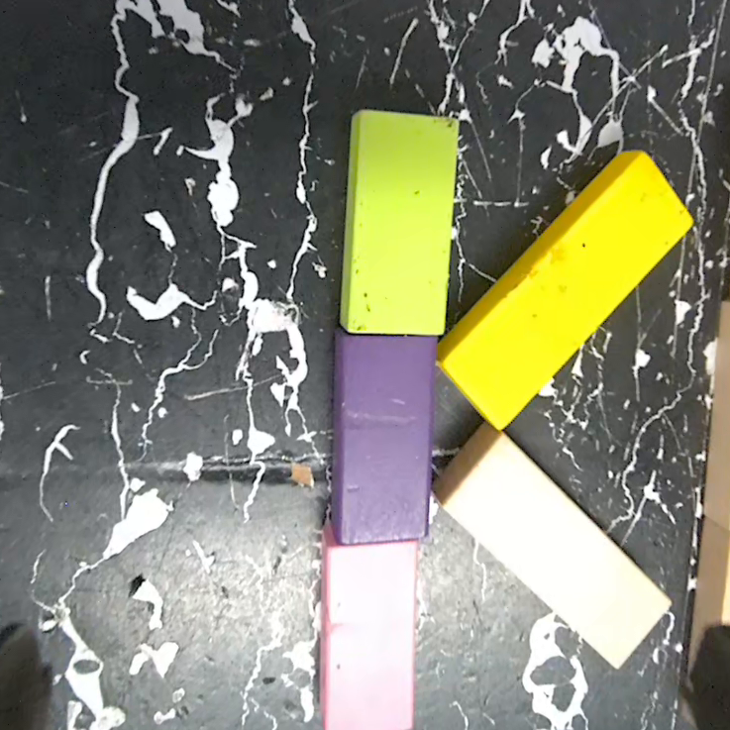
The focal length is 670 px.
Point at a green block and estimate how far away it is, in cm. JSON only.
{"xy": [401, 179], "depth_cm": 19.3}
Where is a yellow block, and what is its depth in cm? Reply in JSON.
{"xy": [619, 229], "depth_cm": 21.0}
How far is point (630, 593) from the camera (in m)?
0.23
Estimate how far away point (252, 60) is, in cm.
19.5
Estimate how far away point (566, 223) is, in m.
0.21
